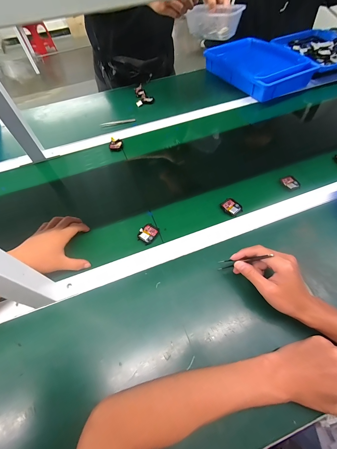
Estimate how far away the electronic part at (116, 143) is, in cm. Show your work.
Endpoints: (112, 137), (112, 151)
True span ≈ 4.3 cm
Apparent span = 151 − 137 = 14 px
Focal length ≈ 210 px
Depth = focal length × true span ÷ apparent span = 210 × 4.3 ÷ 14 = 64.5 cm
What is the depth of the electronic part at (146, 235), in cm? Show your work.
Endpoints: (153, 226), (141, 241)
True span ≈ 4.4 cm
Apparent span = √((153 − 141)² + (241 − 226)²) = 19 px
Depth = focal length × true span ÷ apparent span = 210 × 4.4 ÷ 19 = 48.6 cm
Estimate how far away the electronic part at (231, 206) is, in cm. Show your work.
Endpoints: (225, 200), (237, 215)
True span ≈ 4.4 cm
Apparent span = √((237 − 225)² + (215 − 200)²) = 19 px
Depth = focal length × true span ÷ apparent span = 210 × 4.4 ÷ 19 = 48.6 cm
